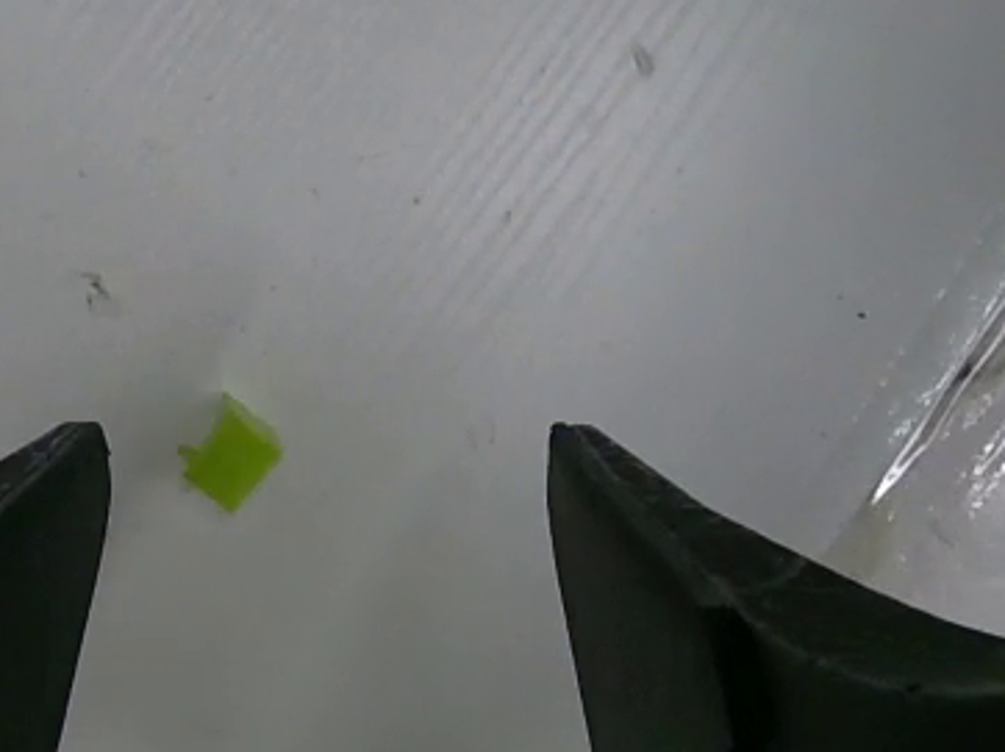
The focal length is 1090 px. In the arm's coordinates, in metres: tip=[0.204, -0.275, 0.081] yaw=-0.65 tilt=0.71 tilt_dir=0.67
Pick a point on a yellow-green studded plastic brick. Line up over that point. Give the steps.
Yellow-green studded plastic brick: pixel (240, 450)
Where the gripper would land: (257, 333)
Error right in the image ≈ -0.004 m
Error up in the image ≈ -0.024 m
Image right, in the arm's axes = (cos(yaw), sin(yaw)) = (cos(-0.65), sin(-0.65)) = (0.796, -0.605)
Image up, in the arm's axes = (-sin(yaw), cos(yaw)) = (0.605, 0.796)
Move = error right * image right + error up * image up = -0.004 * (0.796, -0.605) + (-0.024) * (0.605, 0.796) = (-0.018, -0.017) m
New position = tip + move = (0.204, -0.275) + (-0.018, -0.017) = (0.186, -0.292) m
Distance to move = sqrt((-0.018)^2 + (-0.017)^2) = 0.025 m
Lined up already (within 0.02 m)? 0.025 >= 0.02, so no
